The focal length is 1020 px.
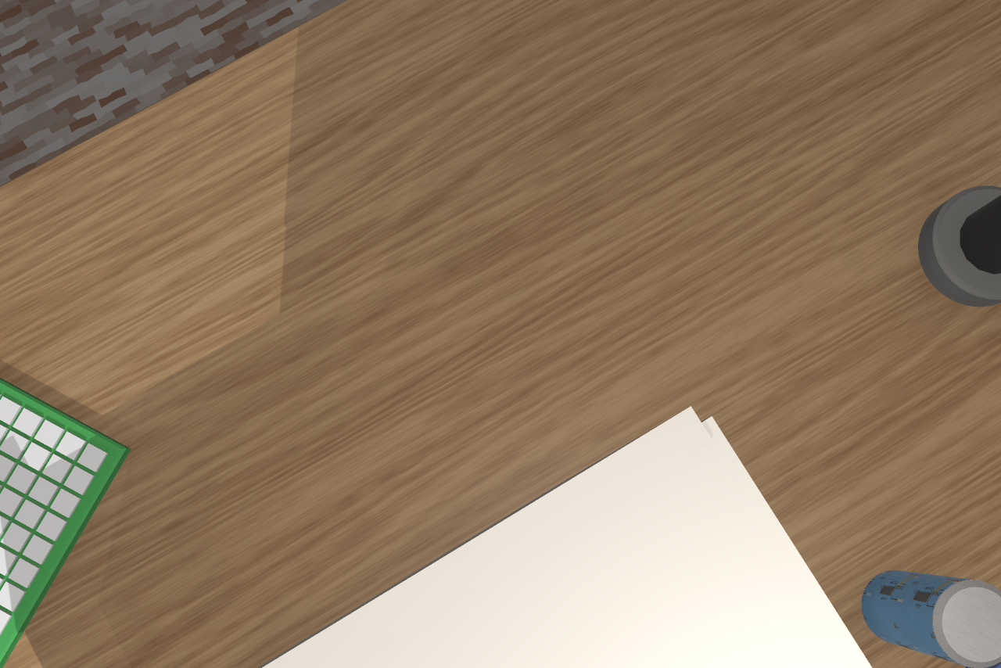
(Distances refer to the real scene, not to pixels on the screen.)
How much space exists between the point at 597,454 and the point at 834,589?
0.202m

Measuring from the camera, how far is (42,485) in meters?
0.756

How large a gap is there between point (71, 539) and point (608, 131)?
0.520m

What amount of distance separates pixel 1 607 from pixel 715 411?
1.807 ft

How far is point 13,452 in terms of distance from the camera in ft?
2.494

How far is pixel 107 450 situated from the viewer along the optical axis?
2.505 ft

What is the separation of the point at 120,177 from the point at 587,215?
1.235 feet

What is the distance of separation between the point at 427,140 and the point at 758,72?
27.8cm

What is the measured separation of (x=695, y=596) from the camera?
267 millimetres

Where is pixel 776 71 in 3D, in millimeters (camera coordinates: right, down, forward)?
(228, -216, 836)

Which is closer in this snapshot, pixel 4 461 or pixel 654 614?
pixel 654 614

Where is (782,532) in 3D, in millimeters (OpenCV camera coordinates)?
(75, 53, 270)

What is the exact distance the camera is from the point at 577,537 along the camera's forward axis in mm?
270

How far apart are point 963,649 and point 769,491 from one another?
18.5cm

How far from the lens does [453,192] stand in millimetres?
816

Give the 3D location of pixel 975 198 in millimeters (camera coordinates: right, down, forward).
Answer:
(365, -104, 780)

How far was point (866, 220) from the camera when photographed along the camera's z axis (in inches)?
32.00

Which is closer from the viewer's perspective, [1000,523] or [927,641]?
[927,641]

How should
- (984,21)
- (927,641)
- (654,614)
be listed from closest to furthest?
(654,614) < (927,641) < (984,21)

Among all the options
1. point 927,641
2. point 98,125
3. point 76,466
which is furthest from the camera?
point 98,125

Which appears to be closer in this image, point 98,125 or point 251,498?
point 251,498

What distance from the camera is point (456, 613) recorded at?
0.266m

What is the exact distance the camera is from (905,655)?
0.753 meters
